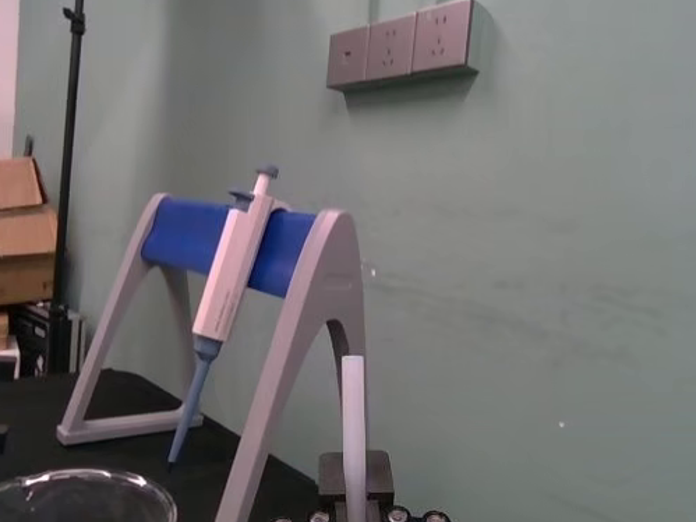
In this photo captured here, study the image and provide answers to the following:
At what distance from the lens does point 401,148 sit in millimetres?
839

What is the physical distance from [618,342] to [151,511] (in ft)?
1.754

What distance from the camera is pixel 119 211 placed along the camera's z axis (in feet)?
5.130

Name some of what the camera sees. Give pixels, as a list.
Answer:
- rod [353,430]

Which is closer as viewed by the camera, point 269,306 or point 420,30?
point 420,30

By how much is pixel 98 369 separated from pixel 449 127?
550 millimetres

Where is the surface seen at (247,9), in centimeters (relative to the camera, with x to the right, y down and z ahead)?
(-20.7, -51.9, 112.7)

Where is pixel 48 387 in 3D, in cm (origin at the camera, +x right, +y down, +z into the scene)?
(-40.4, 17.0, 71.4)

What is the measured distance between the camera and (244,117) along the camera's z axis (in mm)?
1125

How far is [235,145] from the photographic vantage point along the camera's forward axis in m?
1.148

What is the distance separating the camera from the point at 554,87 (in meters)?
0.679

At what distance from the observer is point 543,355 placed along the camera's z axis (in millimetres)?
679

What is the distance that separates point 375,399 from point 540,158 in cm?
43.1

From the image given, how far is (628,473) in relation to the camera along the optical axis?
60.9cm

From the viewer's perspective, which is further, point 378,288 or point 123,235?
point 123,235

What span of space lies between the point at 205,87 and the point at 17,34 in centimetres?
168.3

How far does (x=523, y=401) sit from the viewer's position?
694 millimetres

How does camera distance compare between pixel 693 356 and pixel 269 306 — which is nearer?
pixel 693 356
